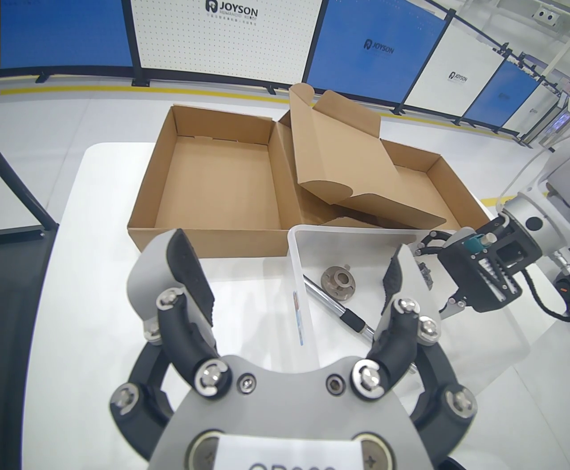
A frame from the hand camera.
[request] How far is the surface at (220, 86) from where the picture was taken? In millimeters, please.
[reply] 1906 millimeters.
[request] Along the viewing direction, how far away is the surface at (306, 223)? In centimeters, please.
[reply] 32.9 centimeters.
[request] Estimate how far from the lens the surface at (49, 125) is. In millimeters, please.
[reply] 1288 millimeters.
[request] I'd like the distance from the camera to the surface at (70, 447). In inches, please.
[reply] 7.7 inches.
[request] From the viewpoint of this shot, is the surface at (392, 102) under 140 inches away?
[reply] Yes.
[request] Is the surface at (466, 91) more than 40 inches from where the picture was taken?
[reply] Yes.
